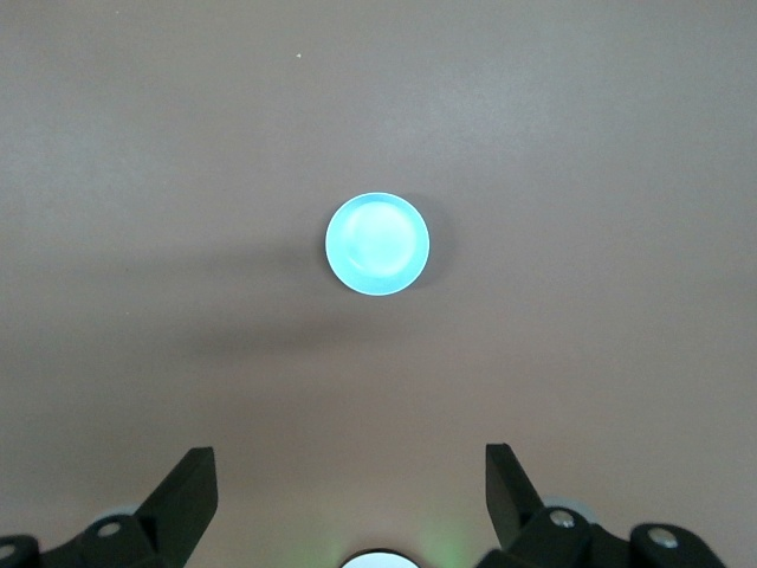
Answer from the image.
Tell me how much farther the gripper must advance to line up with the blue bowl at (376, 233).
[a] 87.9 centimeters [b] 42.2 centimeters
b
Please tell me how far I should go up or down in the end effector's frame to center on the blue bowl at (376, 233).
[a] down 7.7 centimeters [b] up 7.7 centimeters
b
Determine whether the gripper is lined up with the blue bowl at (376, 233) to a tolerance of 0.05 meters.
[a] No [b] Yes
a
